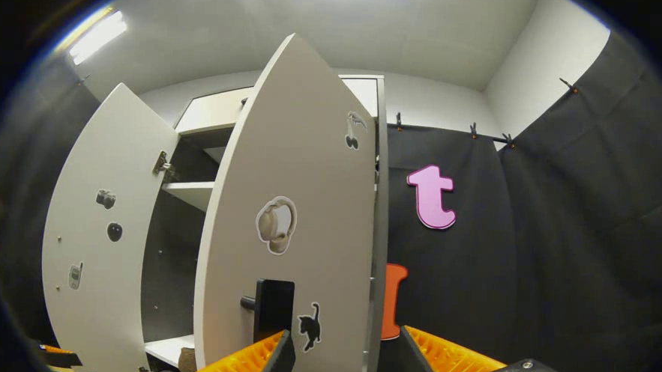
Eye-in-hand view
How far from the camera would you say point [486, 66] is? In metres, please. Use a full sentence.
From the look of it, point [486, 66] is 1.363 m from the camera.
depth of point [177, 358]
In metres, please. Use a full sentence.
Along the camera's viewing axis, point [177, 358] is 0.299 m out.
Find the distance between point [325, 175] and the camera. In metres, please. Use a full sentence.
Seen from the camera, point [325, 175] lies at a depth of 0.257 m.
